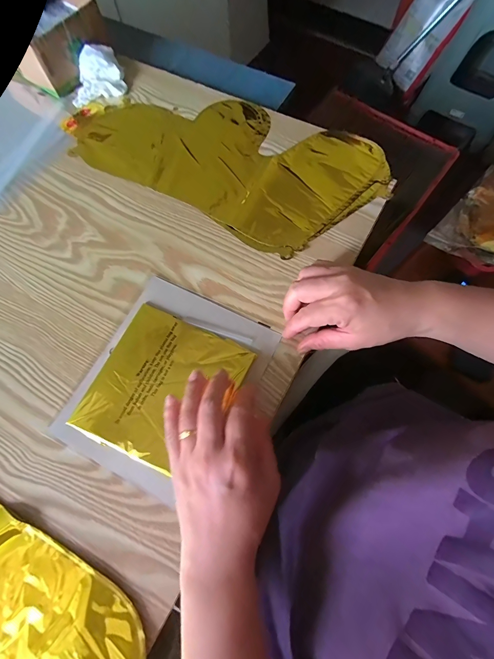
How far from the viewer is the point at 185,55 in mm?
533

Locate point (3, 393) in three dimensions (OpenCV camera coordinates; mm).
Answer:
(-254, 67, 327)

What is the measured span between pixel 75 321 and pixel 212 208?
0.698 feet

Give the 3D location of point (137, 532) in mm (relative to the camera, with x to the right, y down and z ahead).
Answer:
(-97, 180, 277)

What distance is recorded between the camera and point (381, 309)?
0.878ft

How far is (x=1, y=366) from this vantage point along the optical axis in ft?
1.104

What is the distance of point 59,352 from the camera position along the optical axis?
34.0cm

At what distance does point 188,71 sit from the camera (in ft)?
1.767

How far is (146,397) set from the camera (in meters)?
0.310

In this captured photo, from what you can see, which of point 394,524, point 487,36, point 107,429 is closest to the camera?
point 394,524

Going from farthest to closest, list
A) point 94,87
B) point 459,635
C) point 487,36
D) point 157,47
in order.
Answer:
1. point 487,36
2. point 157,47
3. point 94,87
4. point 459,635

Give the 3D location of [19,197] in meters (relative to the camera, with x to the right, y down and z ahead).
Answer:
(-0.304, -0.176, 0.418)

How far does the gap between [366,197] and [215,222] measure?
19.1 cm

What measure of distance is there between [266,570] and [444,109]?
1.940m

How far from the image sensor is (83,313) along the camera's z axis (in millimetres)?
355

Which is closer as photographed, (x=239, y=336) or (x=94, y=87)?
(x=239, y=336)

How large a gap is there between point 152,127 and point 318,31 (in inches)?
79.31

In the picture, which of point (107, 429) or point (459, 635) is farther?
point (107, 429)

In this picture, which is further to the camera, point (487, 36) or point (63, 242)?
point (487, 36)

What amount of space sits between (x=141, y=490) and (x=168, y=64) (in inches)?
25.78

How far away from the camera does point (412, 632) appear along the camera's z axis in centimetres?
16.5

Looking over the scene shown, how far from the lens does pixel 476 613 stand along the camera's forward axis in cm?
15.3

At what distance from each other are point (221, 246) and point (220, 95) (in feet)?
0.884
